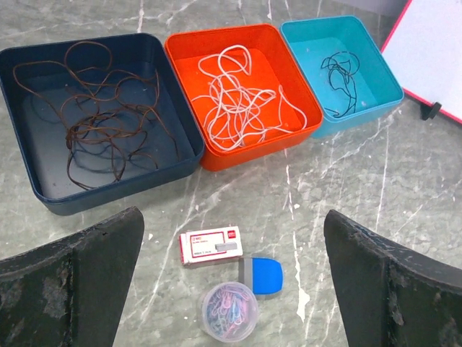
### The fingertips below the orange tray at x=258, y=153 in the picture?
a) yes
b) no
a

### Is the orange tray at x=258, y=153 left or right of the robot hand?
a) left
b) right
b

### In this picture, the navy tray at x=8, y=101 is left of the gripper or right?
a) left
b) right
a

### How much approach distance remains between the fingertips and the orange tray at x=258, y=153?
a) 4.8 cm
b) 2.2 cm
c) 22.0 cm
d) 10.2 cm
c

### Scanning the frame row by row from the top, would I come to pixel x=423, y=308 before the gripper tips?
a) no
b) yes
a

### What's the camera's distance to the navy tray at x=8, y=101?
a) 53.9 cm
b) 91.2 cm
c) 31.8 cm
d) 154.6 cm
c

